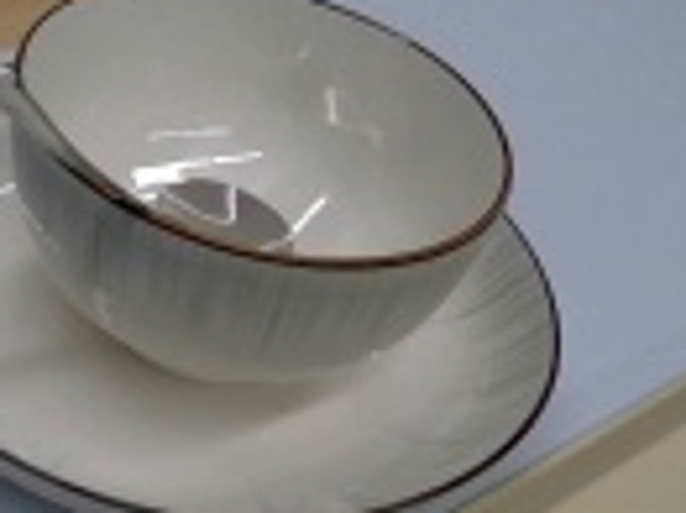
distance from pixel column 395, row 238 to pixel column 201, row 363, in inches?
2.9 inches

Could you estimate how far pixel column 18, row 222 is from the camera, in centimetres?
30.9 centimetres

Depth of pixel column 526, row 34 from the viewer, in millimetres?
509 millimetres

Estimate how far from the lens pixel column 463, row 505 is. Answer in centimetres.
26.9 centimetres

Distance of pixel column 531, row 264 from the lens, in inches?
12.6 inches

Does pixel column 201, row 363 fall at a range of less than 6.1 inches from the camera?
no

